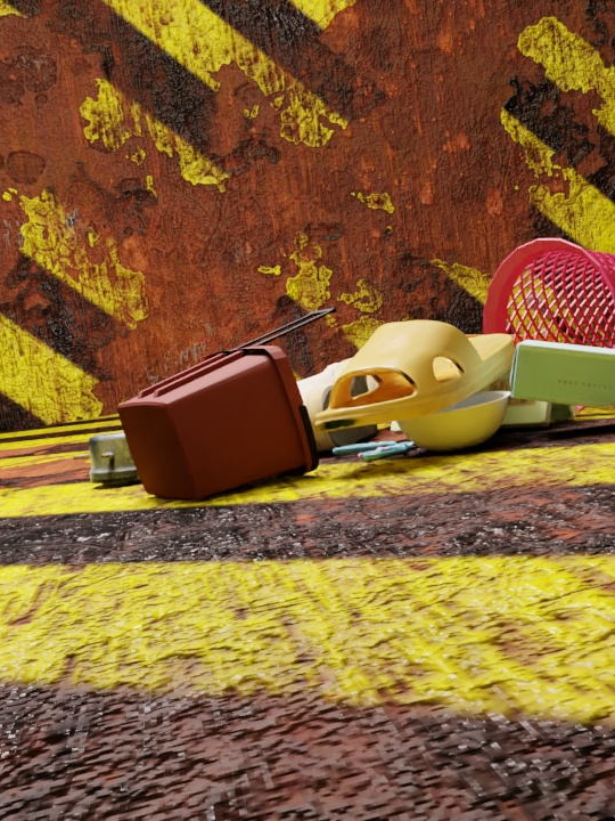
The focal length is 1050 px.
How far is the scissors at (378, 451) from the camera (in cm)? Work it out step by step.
Edge pixels: (331, 451), (415, 448)
True span parallel to the image plane ~ 8.1 cm
Span in the image = sqrt((415 - 331)**2 + (451 - 448)**2) = 84 px
Depth = focal length * true span / span in the image = 1050 * 8.1 / 84 = 101.2 cm
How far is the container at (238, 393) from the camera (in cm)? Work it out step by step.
Edge pixels: (118, 406), (332, 312)
True span parallel to the image plane ~ 20.9 cm
Span in the image = sqrt((332 - 118)**2 + (406 - 312)**2) = 234 px
Depth = focal length * true span / span in the image = 1050 * 20.9 / 234 = 93.8 cm
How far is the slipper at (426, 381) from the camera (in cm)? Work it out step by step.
Edge pixels: (335, 379), (512, 362)
True span parallel to the image plane ~ 16.1 cm
Span in the image = sqrt((512 - 335)**2 + (379 - 362)**2) = 178 px
Depth = focal length * true span / span in the image = 1050 * 16.1 / 178 = 95.0 cm
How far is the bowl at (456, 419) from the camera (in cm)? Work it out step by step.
Edge pixels: (402, 432), (510, 392)
True span parallel to the image plane ~ 10.4 cm
Span in the image = sqrt((510 - 402)**2 + (432 - 392)**2) = 115 px
Depth = focal length * true span / span in the image = 1050 * 10.4 / 115 = 95.0 cm
